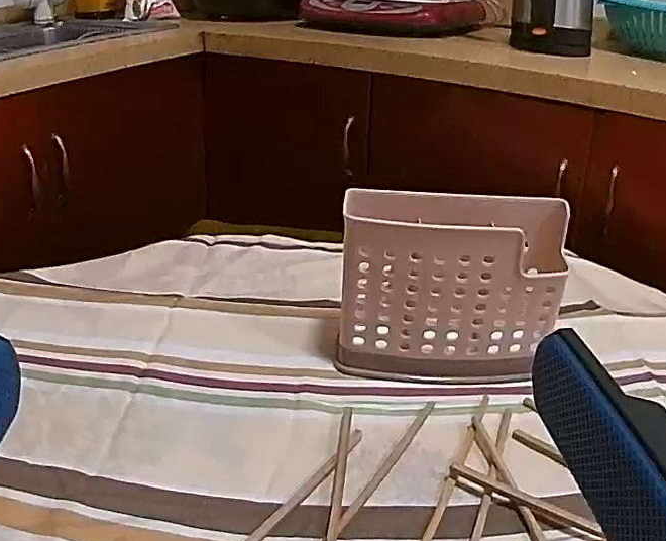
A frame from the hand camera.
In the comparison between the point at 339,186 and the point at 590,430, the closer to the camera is the point at 590,430.
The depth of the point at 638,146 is 782 mm.
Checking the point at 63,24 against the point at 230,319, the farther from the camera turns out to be the point at 63,24.
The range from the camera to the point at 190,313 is 594 mm.
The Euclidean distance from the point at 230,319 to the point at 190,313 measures 41 mm.
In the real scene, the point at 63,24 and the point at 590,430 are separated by 1386 mm, point to point.
